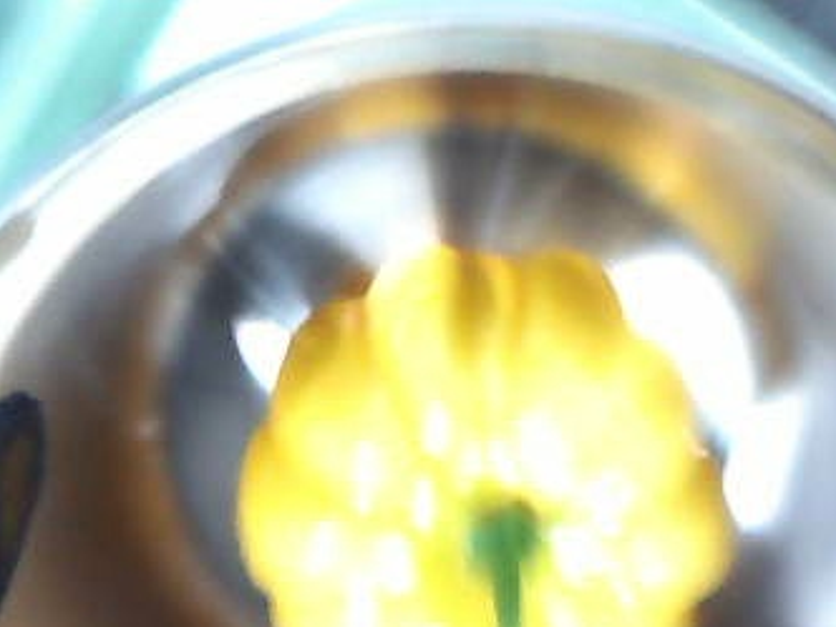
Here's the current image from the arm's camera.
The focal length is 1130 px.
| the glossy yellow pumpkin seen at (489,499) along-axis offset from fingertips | 4 centimeters |
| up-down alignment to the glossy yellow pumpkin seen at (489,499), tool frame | down by 4 centimeters |
